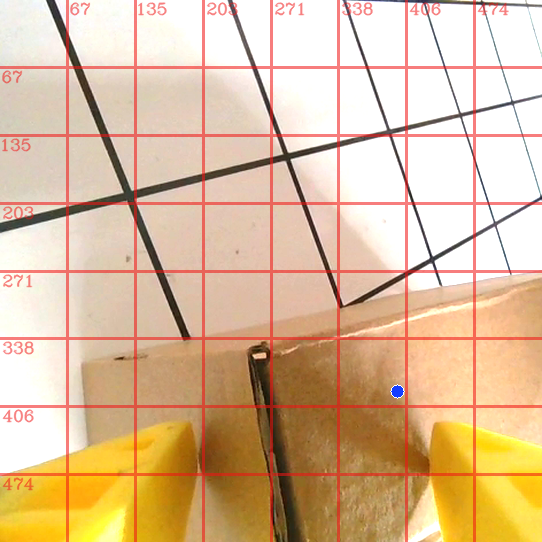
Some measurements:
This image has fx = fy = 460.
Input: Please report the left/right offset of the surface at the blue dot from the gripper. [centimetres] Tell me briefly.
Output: For the surface at the blue dot: 1.7 cm right.
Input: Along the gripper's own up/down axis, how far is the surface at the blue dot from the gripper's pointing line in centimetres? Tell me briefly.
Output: Just 1.1 cm up.
